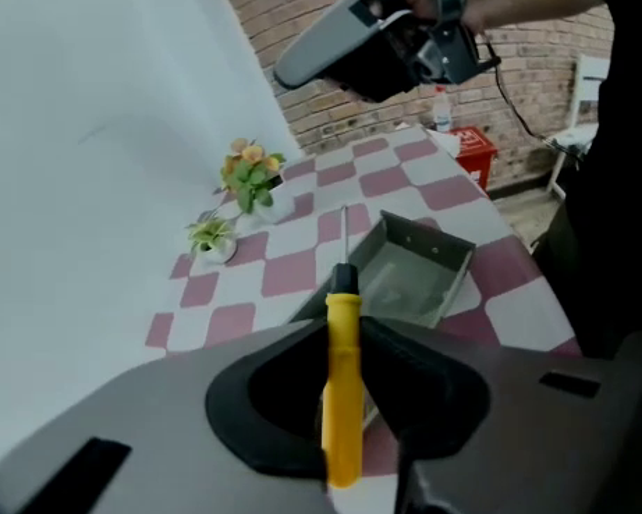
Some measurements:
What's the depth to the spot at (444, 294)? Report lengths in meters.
Somewhere near 0.195 meters.
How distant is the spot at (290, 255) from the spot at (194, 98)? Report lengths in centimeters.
57.3 centimeters
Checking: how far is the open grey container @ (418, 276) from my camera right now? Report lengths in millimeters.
Somewhere near 216 millimeters.
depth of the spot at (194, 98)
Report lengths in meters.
Approximately 0.460 meters.
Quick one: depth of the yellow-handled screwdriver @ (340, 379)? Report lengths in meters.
Approximately 0.101 meters.
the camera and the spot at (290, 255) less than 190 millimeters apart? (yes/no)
no
